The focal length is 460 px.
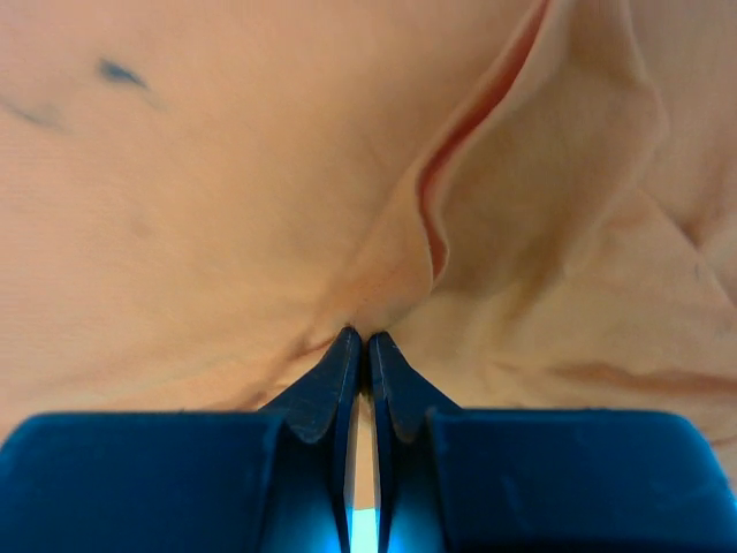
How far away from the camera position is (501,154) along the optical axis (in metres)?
0.134

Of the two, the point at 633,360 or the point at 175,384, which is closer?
the point at 633,360

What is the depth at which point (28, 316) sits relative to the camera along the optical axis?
186mm

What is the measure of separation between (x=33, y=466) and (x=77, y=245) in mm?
160

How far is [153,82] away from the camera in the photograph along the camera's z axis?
13.2cm

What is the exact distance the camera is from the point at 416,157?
136mm

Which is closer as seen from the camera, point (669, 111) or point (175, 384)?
point (669, 111)

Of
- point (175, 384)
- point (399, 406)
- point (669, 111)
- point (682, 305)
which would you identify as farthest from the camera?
point (175, 384)

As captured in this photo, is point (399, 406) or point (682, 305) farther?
point (682, 305)

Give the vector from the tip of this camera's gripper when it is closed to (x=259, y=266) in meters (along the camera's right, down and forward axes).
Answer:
(-0.035, -0.022, 0.013)

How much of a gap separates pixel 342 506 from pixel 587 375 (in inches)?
4.73

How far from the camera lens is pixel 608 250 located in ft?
0.472

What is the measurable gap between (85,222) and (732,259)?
216 millimetres

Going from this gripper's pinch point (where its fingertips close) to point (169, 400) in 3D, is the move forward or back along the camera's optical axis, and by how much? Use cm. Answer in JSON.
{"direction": "forward", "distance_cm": 5.6}

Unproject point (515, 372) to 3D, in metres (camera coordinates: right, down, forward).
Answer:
(0.057, 0.037, 0.173)

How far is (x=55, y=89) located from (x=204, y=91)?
47 mm

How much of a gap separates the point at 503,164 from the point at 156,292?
0.133m

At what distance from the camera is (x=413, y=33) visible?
11.9 centimetres

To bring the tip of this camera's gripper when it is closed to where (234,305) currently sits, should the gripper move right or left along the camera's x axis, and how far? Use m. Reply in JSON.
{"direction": "left", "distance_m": 0.047}

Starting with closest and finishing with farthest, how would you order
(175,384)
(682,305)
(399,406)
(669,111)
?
(399,406), (669,111), (682,305), (175,384)

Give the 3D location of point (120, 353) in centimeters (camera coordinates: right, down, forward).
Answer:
(-10.5, 3.3, 19.2)

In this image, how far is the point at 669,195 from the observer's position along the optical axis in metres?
0.135

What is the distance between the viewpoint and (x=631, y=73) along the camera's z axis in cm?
11.8

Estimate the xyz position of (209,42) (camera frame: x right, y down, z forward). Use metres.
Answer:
(-0.044, -0.065, 0.125)

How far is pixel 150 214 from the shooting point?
155mm

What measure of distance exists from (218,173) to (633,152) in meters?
0.125

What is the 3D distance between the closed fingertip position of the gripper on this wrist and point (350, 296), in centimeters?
1.8
